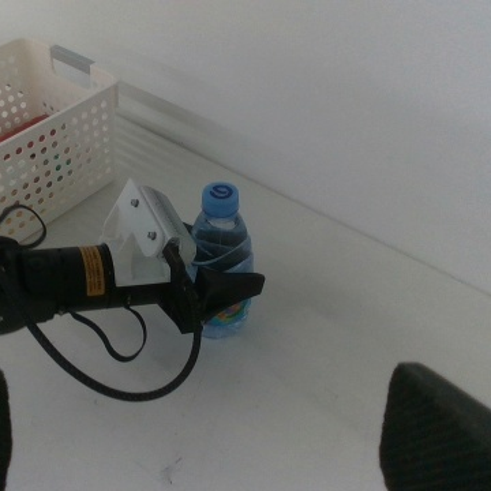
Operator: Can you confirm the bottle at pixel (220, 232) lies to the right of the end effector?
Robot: yes
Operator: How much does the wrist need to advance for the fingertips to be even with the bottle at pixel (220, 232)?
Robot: Roughly 38.1 cm.
